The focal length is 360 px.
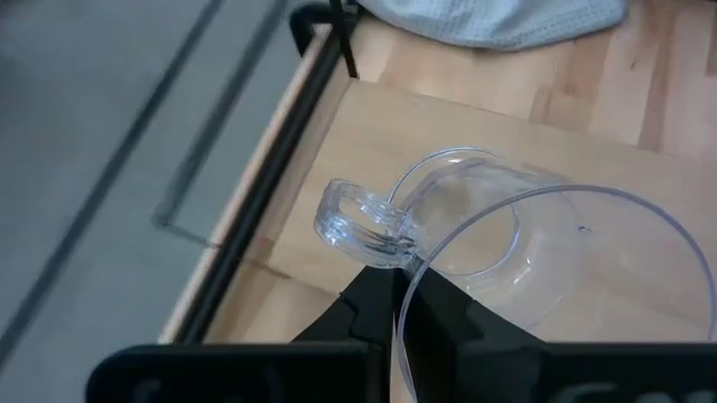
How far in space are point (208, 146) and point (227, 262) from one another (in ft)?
4.166

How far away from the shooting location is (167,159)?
148.7 cm

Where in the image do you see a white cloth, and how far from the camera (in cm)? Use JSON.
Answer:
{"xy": [505, 17], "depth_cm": 37.5}

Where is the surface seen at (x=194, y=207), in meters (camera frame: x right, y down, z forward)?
(-0.645, 0.010, 1.392)

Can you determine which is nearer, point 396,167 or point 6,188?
point 396,167

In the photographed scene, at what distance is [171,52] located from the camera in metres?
1.684

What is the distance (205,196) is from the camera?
55.07 inches

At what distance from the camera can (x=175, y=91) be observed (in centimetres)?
160.1

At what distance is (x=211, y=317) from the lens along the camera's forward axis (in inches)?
13.49

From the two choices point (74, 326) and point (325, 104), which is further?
point (74, 326)

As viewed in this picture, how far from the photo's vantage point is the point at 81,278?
1372 mm

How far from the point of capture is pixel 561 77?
1.217 ft

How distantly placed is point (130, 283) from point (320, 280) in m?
1.342

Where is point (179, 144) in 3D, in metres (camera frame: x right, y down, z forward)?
(-0.756, -0.251, 1.500)

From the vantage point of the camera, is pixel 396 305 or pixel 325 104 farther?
pixel 325 104

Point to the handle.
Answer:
(359, 218)

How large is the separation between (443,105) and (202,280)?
11.00 inches

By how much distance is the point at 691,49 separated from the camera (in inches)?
14.17

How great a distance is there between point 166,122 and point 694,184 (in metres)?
1.714
